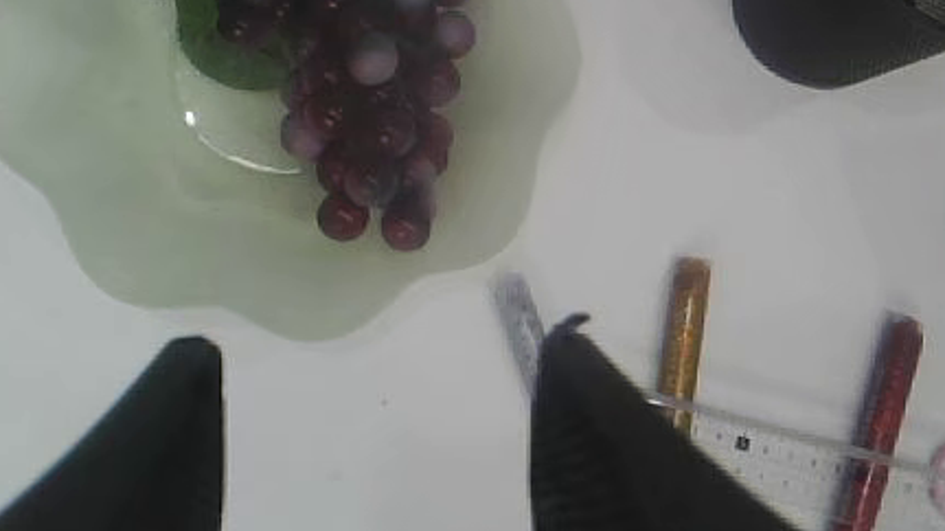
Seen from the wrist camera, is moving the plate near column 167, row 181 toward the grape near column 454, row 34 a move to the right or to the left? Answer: right
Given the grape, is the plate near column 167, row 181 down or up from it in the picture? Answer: down
